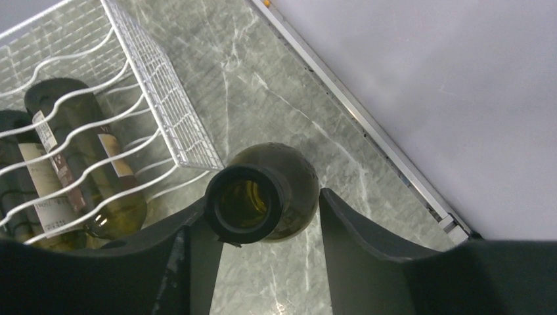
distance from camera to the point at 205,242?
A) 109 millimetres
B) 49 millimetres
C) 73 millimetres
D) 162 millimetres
A
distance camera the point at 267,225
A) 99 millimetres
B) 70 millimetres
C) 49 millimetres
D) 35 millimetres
A
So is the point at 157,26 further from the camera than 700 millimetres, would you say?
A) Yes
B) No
B
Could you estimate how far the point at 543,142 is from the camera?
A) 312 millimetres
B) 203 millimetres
B
